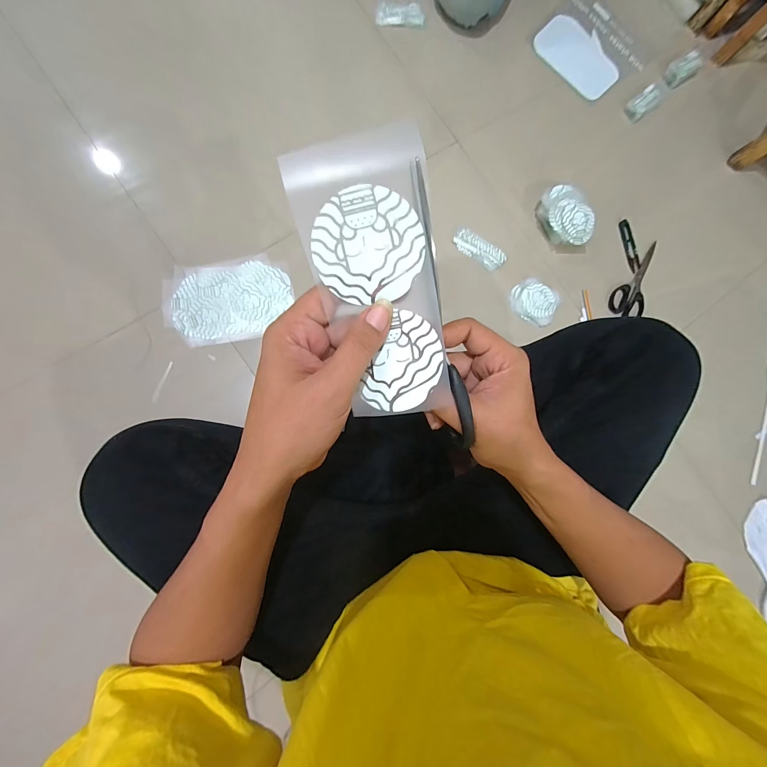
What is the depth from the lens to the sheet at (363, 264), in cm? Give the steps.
Opposite edges: (346, 136), (416, 411)
Real size parallel to the image plane ≈ 17.6 cm
Size in pixels = sqrt((416 - 346)^2 + (411 - 136)^2) = 284 px
Focal length ≈ 320 px
Distance from the camera = focal length * real size / size in pixels = 320 * 17.6 / 284 = 19.8 cm
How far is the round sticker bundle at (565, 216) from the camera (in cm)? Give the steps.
Opposite edges: (562, 184), (562, 247)
Real size parallel to the image plane ≈ 13.0 cm
Size in pixels = 247 - 184 = 63 px
Distance from the camera = focal length * real size / size in pixels = 320 * 13.0 / 63 = 66.0 cm
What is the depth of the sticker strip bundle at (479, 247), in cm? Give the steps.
Opposite edges: (455, 234), (502, 265)
Real size parallel to the image plane ≈ 11.3 cm
Size in pixels = sqrt((502 - 455)^2 + (265 - 234)^2) = 56 px
Distance from the camera = focal length * real size / size in pixels = 320 * 11.3 / 56 = 64.6 cm
